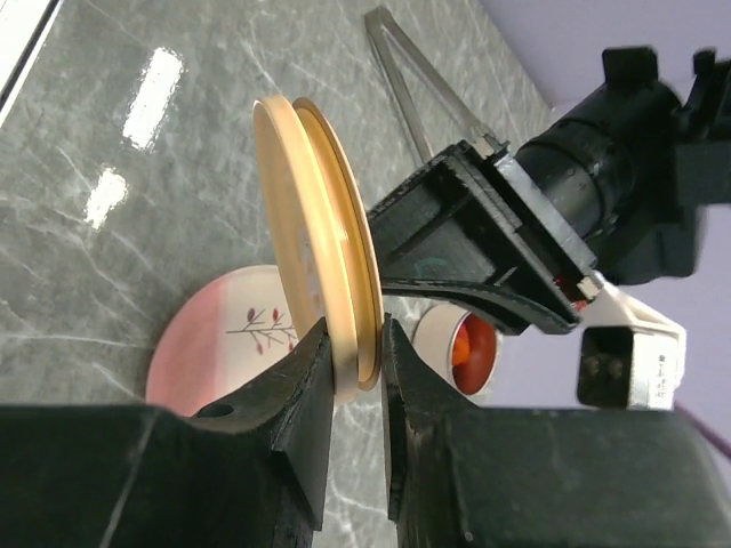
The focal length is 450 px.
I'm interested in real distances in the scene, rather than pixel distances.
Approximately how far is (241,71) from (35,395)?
0.987 ft

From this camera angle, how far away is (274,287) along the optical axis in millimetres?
424

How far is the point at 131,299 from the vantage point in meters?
0.34

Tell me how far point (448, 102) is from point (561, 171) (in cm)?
43.7

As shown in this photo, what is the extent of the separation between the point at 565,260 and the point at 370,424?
401 millimetres

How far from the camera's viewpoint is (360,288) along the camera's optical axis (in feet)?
0.41

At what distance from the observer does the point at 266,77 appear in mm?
415

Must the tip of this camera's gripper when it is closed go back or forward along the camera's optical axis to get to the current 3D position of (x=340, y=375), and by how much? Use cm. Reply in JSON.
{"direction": "back", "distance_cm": 2.3}

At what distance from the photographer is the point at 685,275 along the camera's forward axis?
10.61 inches

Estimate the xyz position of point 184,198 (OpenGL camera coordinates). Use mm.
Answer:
(-156, 60, -368)

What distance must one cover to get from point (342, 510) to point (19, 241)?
423 millimetres

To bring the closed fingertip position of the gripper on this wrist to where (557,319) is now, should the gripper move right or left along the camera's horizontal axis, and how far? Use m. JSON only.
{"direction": "right", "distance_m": 0.088}

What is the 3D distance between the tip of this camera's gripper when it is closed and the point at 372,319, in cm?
2.0

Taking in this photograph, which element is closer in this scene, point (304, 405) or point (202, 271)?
point (304, 405)

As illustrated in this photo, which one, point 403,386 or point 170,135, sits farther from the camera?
point 170,135

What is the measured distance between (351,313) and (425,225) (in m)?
0.10

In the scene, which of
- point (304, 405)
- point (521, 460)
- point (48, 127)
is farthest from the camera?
point (48, 127)

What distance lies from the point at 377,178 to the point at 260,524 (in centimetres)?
48.5

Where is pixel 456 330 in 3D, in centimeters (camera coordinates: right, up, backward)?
(10.1, -7.2, -55.0)

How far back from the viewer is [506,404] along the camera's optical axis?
2.419 ft

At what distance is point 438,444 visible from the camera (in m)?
0.04

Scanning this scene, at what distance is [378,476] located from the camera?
0.56 m

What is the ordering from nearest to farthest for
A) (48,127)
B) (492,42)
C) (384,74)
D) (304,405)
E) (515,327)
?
1. (304,405)
2. (515,327)
3. (48,127)
4. (384,74)
5. (492,42)

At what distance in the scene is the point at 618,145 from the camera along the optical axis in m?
0.22

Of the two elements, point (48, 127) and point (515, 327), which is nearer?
point (515, 327)

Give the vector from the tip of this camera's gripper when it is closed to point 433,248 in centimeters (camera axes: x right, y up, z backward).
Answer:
(3.3, 2.9, -5.9)

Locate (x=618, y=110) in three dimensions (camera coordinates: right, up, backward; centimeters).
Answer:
(12.5, 8.2, -22.7)
